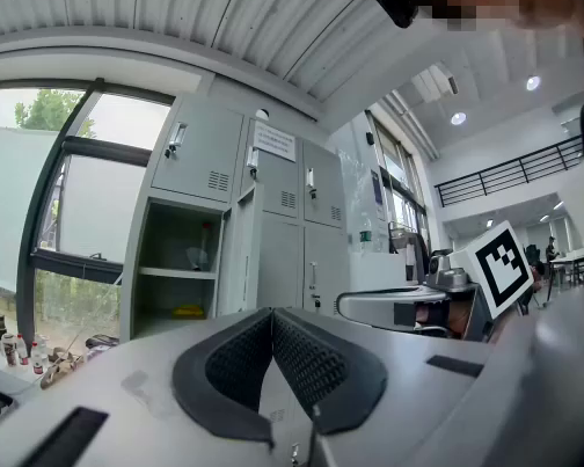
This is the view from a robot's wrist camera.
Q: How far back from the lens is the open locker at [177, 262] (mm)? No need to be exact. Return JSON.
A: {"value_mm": 672}
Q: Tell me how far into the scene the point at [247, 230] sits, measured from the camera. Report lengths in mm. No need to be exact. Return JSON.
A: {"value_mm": 354}
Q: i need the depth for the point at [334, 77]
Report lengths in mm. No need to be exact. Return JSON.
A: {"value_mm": 1262}
